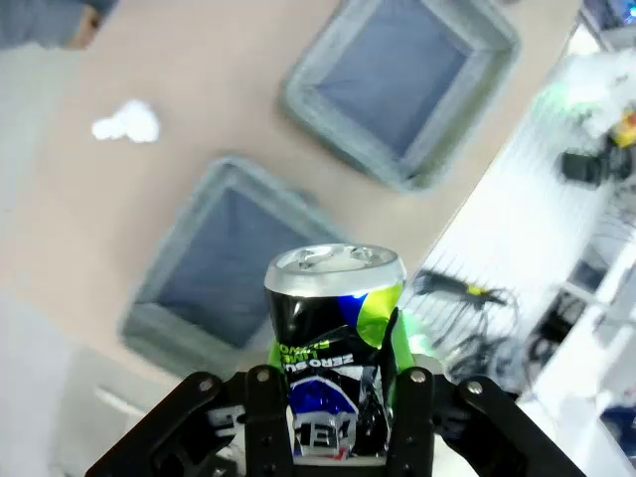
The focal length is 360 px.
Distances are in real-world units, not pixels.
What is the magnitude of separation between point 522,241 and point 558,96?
35.9 cm

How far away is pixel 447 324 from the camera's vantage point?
29.78 inches

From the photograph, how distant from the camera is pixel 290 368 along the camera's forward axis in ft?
0.37

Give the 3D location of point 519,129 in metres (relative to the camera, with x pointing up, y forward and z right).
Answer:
(0.246, 0.674, 0.425)

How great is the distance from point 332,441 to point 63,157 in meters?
0.51

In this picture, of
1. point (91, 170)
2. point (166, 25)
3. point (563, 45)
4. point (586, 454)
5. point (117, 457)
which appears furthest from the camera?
point (586, 454)

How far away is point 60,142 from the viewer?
0.40 meters

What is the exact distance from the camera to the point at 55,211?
0.42 m

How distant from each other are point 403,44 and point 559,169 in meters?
0.55

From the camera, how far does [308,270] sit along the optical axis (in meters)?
0.12

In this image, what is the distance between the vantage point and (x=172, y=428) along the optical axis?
0.09 meters

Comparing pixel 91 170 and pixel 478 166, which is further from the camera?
pixel 478 166

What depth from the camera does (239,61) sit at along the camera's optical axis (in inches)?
16.44

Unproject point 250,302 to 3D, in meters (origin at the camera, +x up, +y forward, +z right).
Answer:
(-0.087, 0.520, -0.105)

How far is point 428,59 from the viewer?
1.496 ft

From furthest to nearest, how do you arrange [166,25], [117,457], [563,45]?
[563,45] → [166,25] → [117,457]

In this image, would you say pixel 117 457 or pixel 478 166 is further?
pixel 478 166

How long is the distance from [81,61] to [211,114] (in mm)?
212

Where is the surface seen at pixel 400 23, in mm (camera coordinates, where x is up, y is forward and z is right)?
(307, 431, 109)

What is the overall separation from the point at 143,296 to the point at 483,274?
27.12 inches

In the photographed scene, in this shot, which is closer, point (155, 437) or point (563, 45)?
point (155, 437)

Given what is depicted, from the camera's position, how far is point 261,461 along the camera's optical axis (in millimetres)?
76

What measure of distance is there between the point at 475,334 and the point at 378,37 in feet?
2.22
